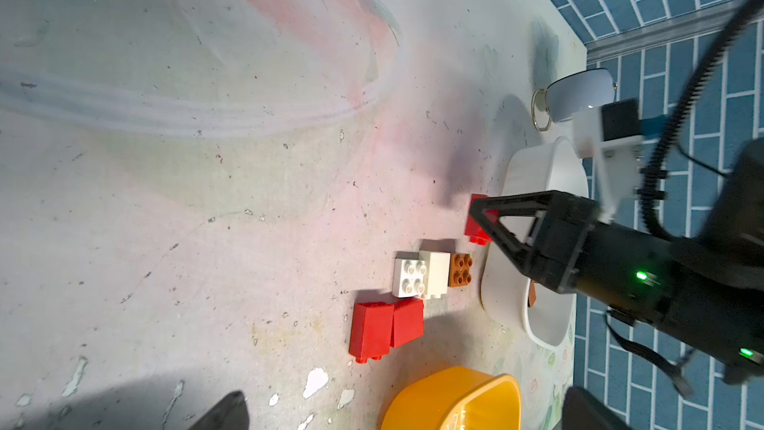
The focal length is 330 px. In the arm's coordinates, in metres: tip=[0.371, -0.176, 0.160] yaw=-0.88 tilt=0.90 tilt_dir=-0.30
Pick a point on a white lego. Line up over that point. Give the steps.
White lego: pixel (408, 267)
Where the gripper would land: (218, 302)
Error right in the picture ≈ 0.149 m
Error up in the picture ≈ 0.001 m
Picture right, in the arm's axes = (cos(yaw), sin(yaw)) = (cos(-0.88), sin(-0.88)) = (0.637, -0.771)
Picture up, in the arm's axes = (-sin(yaw), cos(yaw)) = (0.771, 0.637)
Move = error right × picture right + error up × picture up = 0.149 × (0.637, -0.771) + 0.001 × (0.771, 0.637) = (0.096, -0.114) m
Target = tip + move = (0.371, -0.176) + (0.096, -0.114) = (0.467, -0.290) m
Distance to move = √(0.096² + (-0.114)²) = 0.149 m
Lined up before the move (within 0.02 m)? 0.149 ≥ 0.02, so no
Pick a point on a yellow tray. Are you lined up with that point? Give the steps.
Yellow tray: pixel (443, 403)
Where the gripper would land: (218, 302)
Error right in the picture ≈ 0.153 m
Error up in the picture ≈ -0.101 m
Picture right, in the arm's axes = (cos(yaw), sin(yaw)) = (cos(-0.88), sin(-0.88)) = (0.637, -0.771)
Picture up, in the arm's axes = (-sin(yaw), cos(yaw)) = (0.771, 0.637)
Move = error right × picture right + error up × picture up = 0.153 × (0.637, -0.771) + (-0.101) × (0.771, 0.637) = (0.020, -0.182) m
Target = tip + move = (0.371, -0.176) + (0.020, -0.182) = (0.391, -0.358) m
Distance to move = √(0.020² + (-0.182)²) = 0.183 m
Lined up (within 0.02 m)? 0.183 ≥ 0.02, so no
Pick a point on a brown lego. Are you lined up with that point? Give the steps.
Brown lego: pixel (460, 267)
Where the gripper would land: (218, 302)
Error right in the picture ≈ 0.223 m
Error up in the picture ≈ -0.008 m (as if seen from straight overhead; perspective puts the point's pixel above the landing spot)
Picture right, in the arm's axes = (cos(yaw), sin(yaw)) = (cos(-0.88), sin(-0.88)) = (0.637, -0.771)
Picture up, in the arm's axes = (-sin(yaw), cos(yaw)) = (0.771, 0.637)
Move = error right × picture right + error up × picture up = 0.223 × (0.637, -0.771) + (-0.008) × (0.771, 0.637) = (0.136, -0.177) m
Target = tip + move = (0.371, -0.176) + (0.136, -0.177) = (0.507, -0.353) m
Distance to move = √(0.136² + (-0.177)²) = 0.223 m
Lined up (within 0.02 m)? 0.223 ≥ 0.02, so no
